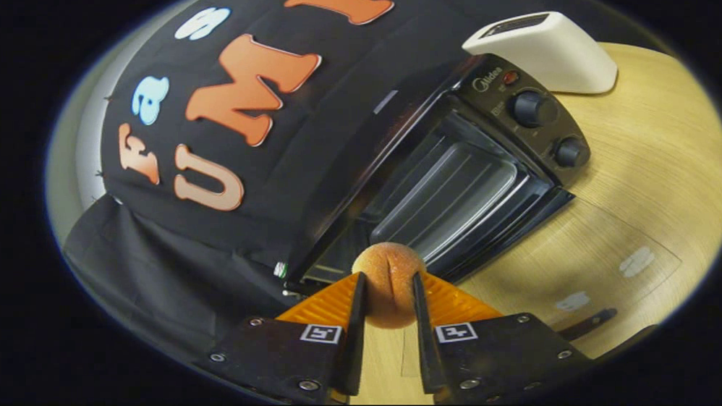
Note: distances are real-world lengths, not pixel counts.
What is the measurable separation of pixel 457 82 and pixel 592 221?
0.189 metres

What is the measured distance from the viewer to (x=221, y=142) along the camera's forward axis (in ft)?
1.769

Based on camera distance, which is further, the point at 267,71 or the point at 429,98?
the point at 267,71

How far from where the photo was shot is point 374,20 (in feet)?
1.195

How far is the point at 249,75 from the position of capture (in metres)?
0.430

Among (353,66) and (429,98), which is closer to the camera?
(429,98)

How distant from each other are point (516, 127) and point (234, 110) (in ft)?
1.932

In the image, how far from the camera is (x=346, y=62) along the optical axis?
435 millimetres

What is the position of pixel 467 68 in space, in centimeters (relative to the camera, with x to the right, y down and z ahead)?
(6.9, -10.4, 12.3)

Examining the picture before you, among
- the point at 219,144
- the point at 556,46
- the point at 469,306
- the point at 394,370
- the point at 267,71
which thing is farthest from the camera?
the point at 219,144

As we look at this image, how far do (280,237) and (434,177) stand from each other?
2.114 ft

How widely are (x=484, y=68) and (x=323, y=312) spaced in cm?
18.4

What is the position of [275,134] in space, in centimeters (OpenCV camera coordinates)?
(-21.6, -19.1, 54.1)

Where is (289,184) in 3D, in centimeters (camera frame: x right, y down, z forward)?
(-20.2, -5.6, 64.7)

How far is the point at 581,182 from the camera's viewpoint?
162 millimetres

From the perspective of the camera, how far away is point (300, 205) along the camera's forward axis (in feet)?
2.303

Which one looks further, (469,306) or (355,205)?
(355,205)

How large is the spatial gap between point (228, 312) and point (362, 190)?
1095mm

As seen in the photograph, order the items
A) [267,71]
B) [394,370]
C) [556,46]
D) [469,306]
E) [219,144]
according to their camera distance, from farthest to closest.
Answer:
[219,144], [267,71], [394,370], [556,46], [469,306]

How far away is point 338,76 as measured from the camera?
1.497ft

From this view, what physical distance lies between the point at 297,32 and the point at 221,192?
555 mm

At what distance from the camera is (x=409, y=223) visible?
0.322m

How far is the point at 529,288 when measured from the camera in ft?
0.586
